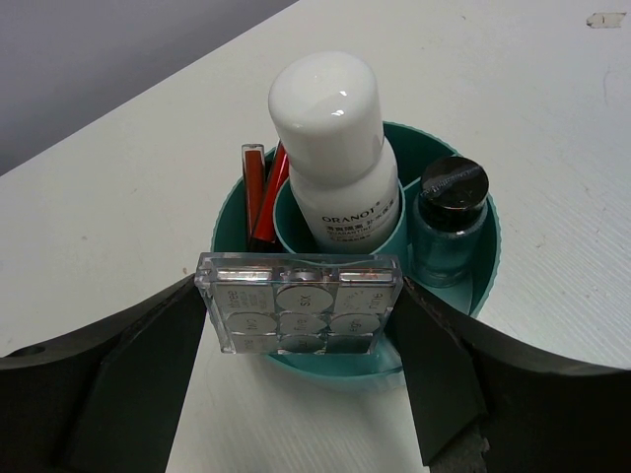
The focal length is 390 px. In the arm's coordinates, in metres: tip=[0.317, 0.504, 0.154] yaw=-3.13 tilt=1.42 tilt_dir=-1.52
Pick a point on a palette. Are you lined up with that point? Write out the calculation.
Palette: at (281, 304)
Going straight down, the gripper lands at: (299, 285)
Gap right in the picture: about -0.003 m
Gap up in the picture: about -0.012 m
Picture right, in the arm's axes = (cos(yaw), sin(yaw)) = (cos(-3.13), sin(-3.13)) = (-1.000, -0.012)
Picture up, in the arm's axes = (-sin(yaw), cos(yaw)) = (0.012, -1.000)
Move = gap right * picture right + gap up * picture up = -0.003 * (-1.000, -0.012) + (-0.012) * (0.012, -1.000) = (0.003, 0.012) m
Target = tip + move = (0.317, 0.504) + (0.003, 0.012) = (0.320, 0.516) m
Length of the move = sqrt(0.003^2 + 0.012^2) = 0.012 m
Lined up (within 0.02 m)? 0.012 < 0.02, so yes
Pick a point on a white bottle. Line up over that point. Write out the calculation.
White bottle: at (325, 110)
Going straight down, the gripper lands at: (299, 285)
Gap right in the picture: about 0.020 m
Gap up in the picture: about 0.029 m
Picture right, in the arm's axes = (cos(yaw), sin(yaw)) = (cos(-3.13), sin(-3.13)) = (-1.000, -0.012)
Picture up, in the arm's axes = (-sin(yaw), cos(yaw)) = (0.012, -1.000)
Move = gap right * picture right + gap up * picture up = 0.020 * (-1.000, -0.012) + 0.029 * (0.012, -1.000) = (-0.020, -0.029) m
Target = tip + move = (0.317, 0.504) + (-0.020, -0.029) = (0.297, 0.475) m
Length of the move = sqrt((-0.020)^2 + (-0.029)^2) = 0.035 m
Lined up before moving (within 0.02 m)? 0.035 >= 0.02, so no
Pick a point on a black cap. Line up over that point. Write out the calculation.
Black cap: at (455, 182)
Going straight down, the gripper lands at: (299, 285)
Gap right in the picture: about 0.067 m
Gap up in the picture: about 0.048 m
Picture right, in the arm's axes = (cos(yaw), sin(yaw)) = (cos(-3.13), sin(-3.13)) = (-1.000, -0.012)
Picture up, in the arm's axes = (-sin(yaw), cos(yaw)) = (0.012, -1.000)
Move = gap right * picture right + gap up * picture up = 0.067 * (-1.000, -0.012) + 0.048 * (0.012, -1.000) = (-0.066, -0.049) m
Target = tip + move = (0.317, 0.504) + (-0.066, -0.049) = (0.251, 0.455) m
Length of the move = sqrt((-0.066)^2 + (-0.049)^2) = 0.082 m
Lined up before moving (within 0.02 m)? 0.082 >= 0.02, so no
